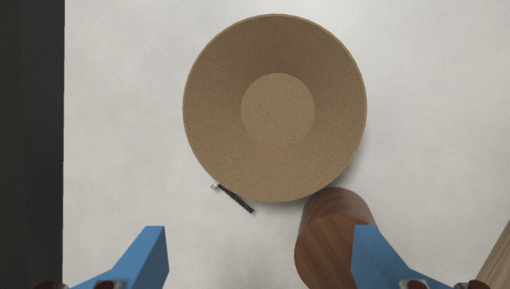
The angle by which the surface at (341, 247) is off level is 0°.
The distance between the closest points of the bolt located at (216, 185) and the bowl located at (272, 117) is 0.025 meters.
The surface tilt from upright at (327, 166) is 41°.
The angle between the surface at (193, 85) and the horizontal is 49°.
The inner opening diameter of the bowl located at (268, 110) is 0.109 meters.
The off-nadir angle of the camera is 14°.
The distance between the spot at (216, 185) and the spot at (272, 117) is 0.064 meters.
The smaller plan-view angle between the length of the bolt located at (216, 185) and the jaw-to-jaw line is 38°.
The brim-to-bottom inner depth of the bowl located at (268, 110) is 0.032 meters.
